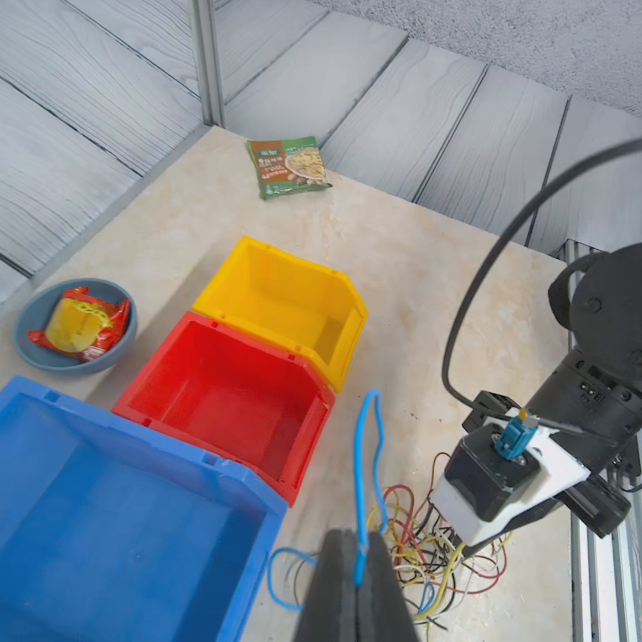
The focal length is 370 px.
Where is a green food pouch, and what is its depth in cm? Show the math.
Location: (291, 169)
Edges: (256, 170), (321, 158)
Size in the image = sqrt((321 - 256)^2 + (170 - 158)^2) = 66 px
Actual size: about 12.0 cm
Distance = focal length * actual size / size in the image = 370 * 12.0 / 66 = 67.3 cm
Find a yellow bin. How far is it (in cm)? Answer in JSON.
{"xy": [272, 294], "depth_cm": 49.0}
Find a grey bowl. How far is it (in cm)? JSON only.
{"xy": [39, 357], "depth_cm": 38.9}
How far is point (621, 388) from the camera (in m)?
0.208
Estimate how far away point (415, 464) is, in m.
0.425
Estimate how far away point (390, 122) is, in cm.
64.9
